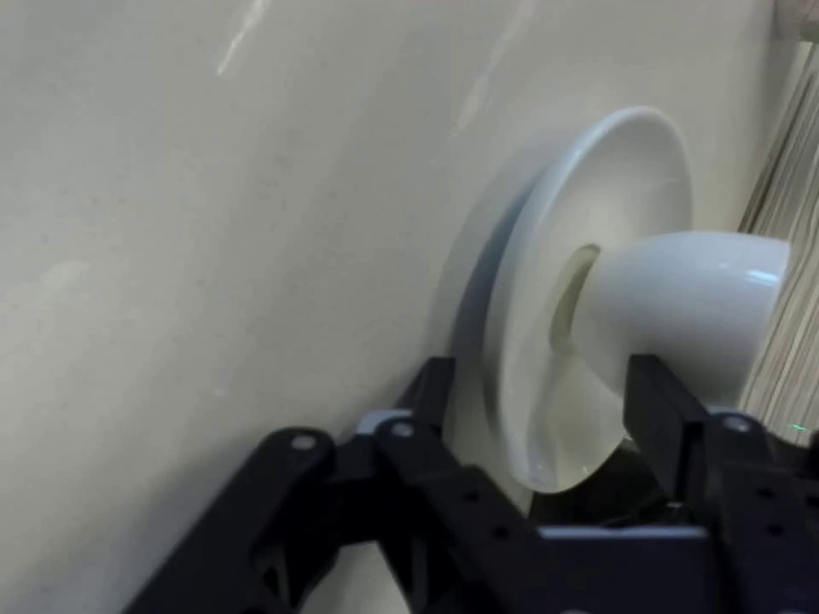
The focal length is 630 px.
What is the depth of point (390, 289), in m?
0.145
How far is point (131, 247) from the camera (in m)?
0.098
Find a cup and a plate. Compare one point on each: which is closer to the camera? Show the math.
Cup: at (683, 299), depth ≈ 16.6 cm
Plate: at (537, 367), depth ≈ 20.0 cm
Depths: 16.6 < 20.0
Answer: cup
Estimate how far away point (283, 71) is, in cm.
11.0
